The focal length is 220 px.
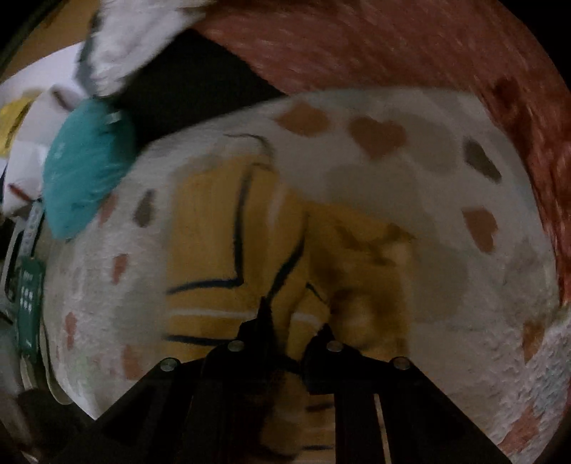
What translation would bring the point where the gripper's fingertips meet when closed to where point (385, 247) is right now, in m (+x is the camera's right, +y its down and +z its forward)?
(0.095, -0.035, 0.059)

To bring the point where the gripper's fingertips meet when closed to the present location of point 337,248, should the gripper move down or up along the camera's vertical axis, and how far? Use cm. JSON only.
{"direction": "up", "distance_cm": 3.5}

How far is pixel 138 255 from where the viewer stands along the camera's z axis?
314mm

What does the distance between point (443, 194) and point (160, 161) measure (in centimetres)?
49.9

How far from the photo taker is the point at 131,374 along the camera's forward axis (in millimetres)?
236

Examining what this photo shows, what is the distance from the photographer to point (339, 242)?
19.4 centimetres

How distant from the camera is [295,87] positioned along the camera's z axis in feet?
1.111

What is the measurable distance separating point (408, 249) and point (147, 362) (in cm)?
35.4

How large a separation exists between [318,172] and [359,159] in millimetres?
58

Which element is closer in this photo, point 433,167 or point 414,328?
point 414,328

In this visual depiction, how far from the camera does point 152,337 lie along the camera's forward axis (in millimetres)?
249

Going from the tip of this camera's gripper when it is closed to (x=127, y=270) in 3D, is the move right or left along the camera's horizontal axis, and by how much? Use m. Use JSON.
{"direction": "left", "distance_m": 0.270}

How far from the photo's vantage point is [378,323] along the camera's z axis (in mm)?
167

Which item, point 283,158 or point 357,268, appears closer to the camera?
point 357,268

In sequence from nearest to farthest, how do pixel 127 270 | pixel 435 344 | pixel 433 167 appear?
pixel 435 344
pixel 433 167
pixel 127 270

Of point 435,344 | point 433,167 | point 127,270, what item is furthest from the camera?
point 127,270

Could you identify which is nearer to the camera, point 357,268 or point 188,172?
point 357,268

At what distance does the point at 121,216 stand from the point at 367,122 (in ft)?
1.600

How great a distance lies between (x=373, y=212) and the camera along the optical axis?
9.15 inches

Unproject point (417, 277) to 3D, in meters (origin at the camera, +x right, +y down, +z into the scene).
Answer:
(0.142, 0.033, 0.199)

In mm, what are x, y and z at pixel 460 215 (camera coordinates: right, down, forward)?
(216, -38, 202)

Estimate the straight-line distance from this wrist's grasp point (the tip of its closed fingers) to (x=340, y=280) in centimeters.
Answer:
6.9

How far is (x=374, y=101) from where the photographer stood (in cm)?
28.7

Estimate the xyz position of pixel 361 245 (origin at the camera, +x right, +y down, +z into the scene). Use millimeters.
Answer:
(72, -1, 193)

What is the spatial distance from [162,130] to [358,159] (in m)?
0.449

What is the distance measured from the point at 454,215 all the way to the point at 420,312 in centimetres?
12.5

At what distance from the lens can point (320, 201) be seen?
9.96 inches
